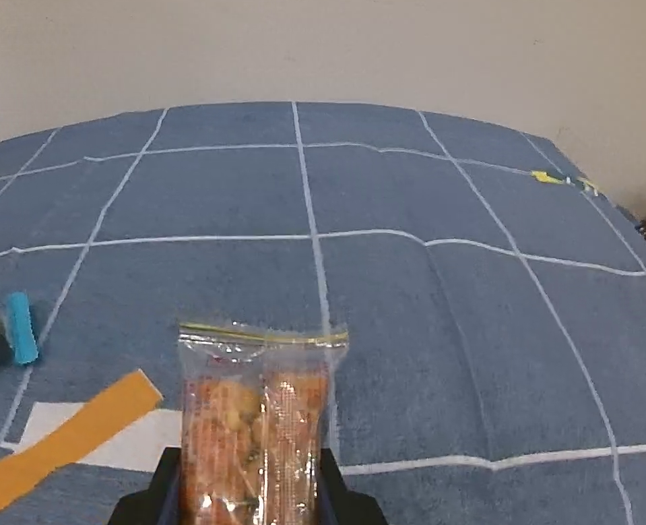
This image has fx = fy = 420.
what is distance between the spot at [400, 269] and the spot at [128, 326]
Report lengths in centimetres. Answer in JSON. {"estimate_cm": 12.9}
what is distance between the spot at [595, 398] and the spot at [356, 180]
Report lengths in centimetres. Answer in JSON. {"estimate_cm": 19.2}
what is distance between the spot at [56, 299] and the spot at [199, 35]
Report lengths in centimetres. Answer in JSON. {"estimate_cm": 30.0}
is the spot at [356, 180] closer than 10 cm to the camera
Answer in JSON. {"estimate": false}
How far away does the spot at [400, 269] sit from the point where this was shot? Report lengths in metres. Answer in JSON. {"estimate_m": 0.203}
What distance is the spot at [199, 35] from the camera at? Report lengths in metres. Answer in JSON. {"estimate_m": 0.349}
